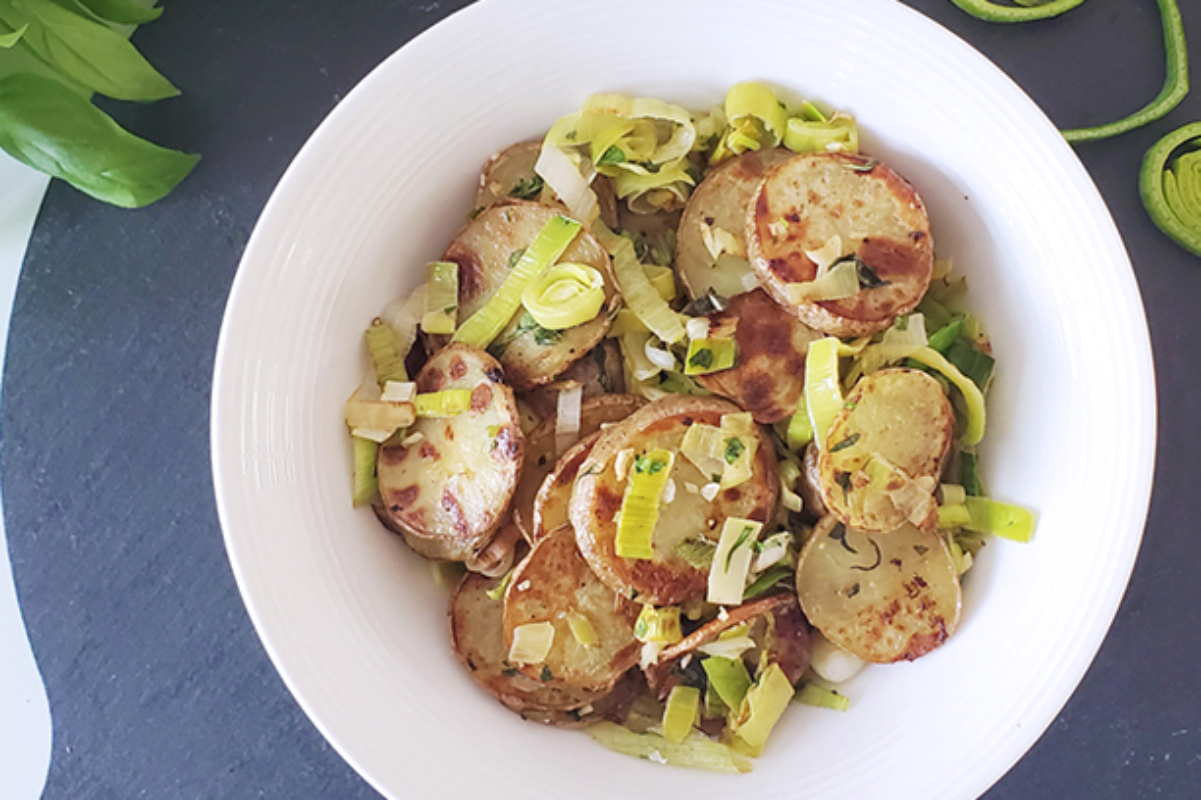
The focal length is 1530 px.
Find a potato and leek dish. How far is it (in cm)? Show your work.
Position in the image: (687, 424)
Edge pixels: (670, 759), (699, 112)
Apparent span = sqrt((699 - 670)^2 + (759 - 112)^2) = 648 px
Actual span: about 16.9 cm
Depth = focal length * actual span / apparent span = 1530 * 16.9 / 648 = 39.9 cm
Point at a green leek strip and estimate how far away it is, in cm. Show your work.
Position in the image: (670, 750)
Edge pixels: (585, 728), (750, 763)
Apparent span = sqrt((750 - 585)^2 + (763 - 728)^2) = 169 px
Actual span: about 4.5 cm
Depth = focal length * actual span / apparent span = 1530 * 4.5 / 169 = 40.7 cm
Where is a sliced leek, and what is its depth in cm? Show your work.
Position in the image: (519, 283)
Edge pixels: (468, 344), (570, 220)
Apparent span = sqrt((570 - 468)^2 + (344 - 220)^2) = 161 px
Actual span: about 4.2 cm
Depth = focal length * actual span / apparent span = 1530 * 4.2 / 161 = 39.9 cm
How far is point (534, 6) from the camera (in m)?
0.389
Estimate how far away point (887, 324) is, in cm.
39.2
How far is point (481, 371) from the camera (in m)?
0.394
